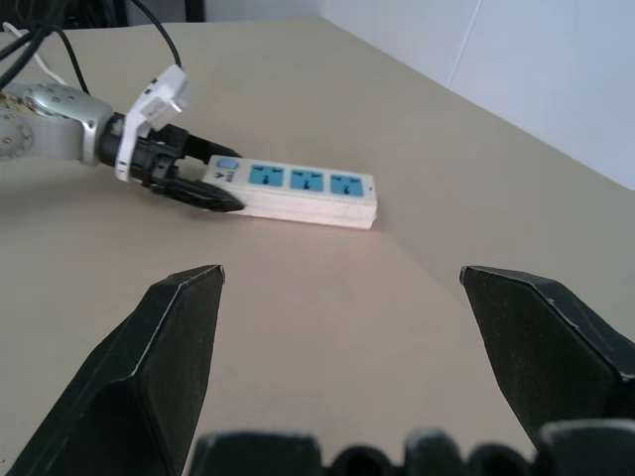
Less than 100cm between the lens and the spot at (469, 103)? yes
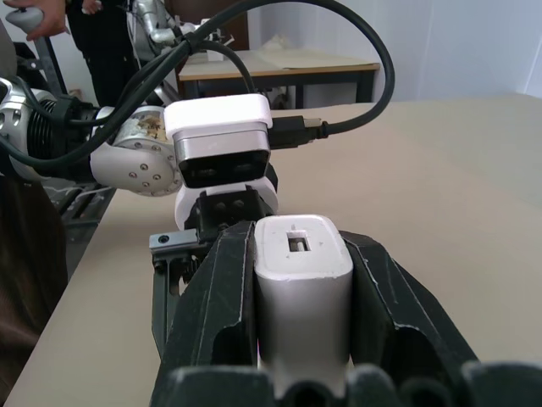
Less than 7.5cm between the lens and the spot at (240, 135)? no
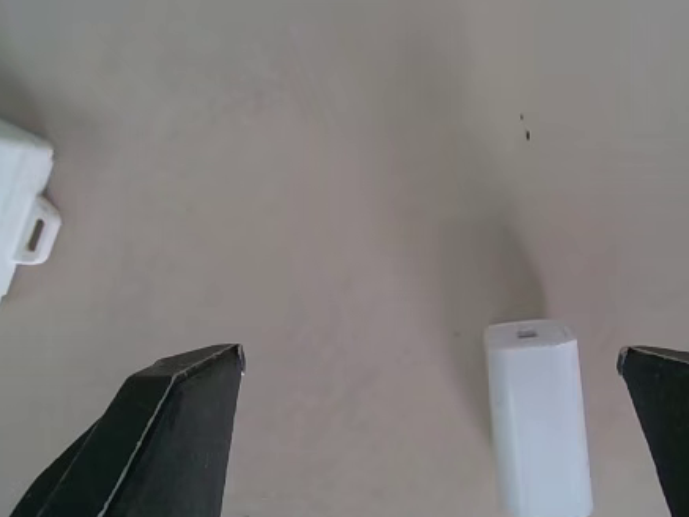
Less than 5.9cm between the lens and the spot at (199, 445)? no
